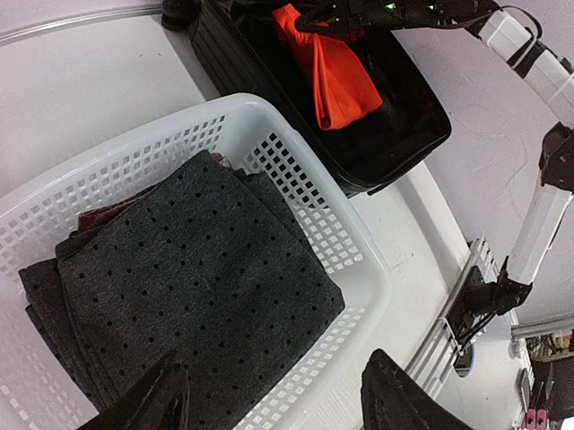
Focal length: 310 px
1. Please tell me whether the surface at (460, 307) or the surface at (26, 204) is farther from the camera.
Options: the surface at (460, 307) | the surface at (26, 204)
the surface at (460, 307)
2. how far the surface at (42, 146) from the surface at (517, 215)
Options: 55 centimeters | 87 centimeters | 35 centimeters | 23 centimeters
87 centimeters
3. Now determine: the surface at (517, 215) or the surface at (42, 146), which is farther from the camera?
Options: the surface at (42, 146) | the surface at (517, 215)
the surface at (517, 215)
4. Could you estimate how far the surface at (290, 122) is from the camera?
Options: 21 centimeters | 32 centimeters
32 centimeters
